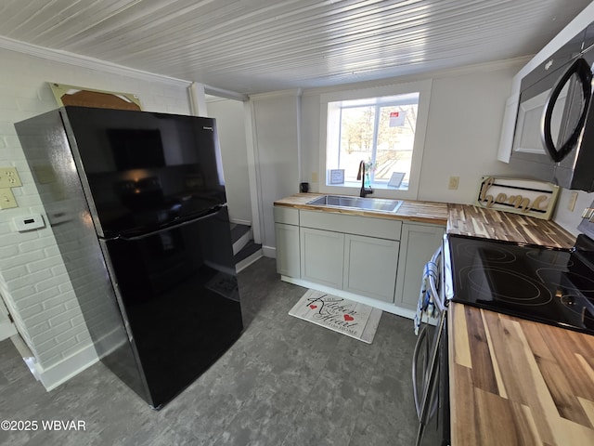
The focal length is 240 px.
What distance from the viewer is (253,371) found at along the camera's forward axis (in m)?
1.76

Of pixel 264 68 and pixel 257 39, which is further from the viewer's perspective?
pixel 264 68

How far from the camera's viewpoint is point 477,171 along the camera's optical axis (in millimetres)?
2172

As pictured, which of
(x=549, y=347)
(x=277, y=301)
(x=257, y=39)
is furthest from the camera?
(x=277, y=301)

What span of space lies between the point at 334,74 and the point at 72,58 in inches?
75.3

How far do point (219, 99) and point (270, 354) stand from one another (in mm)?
3308

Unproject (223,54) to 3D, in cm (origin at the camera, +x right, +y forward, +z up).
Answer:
(-49, 162, 113)

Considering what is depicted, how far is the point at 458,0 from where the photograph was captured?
3.45ft

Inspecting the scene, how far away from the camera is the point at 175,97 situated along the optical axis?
2.24m

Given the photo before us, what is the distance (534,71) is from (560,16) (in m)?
0.24

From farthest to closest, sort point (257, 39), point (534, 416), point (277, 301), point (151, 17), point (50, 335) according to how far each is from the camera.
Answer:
point (277, 301) → point (50, 335) → point (257, 39) → point (151, 17) → point (534, 416)

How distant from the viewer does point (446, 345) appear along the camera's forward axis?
74cm

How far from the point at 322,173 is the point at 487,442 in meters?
2.70

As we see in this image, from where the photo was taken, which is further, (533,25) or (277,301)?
(277,301)

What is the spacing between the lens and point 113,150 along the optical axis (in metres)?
1.16

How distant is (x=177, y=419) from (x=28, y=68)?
89.2 inches

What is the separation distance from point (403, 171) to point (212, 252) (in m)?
2.12

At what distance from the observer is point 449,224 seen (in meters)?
1.71

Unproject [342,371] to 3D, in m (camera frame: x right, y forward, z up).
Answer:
(0.32, 1.74, -1.06)

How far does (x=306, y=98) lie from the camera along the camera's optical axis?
281cm

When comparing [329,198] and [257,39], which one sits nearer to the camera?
[257,39]

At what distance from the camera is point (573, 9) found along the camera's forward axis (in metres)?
1.14

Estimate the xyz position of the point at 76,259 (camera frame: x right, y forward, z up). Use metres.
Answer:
(-1.41, 1.55, -0.23)
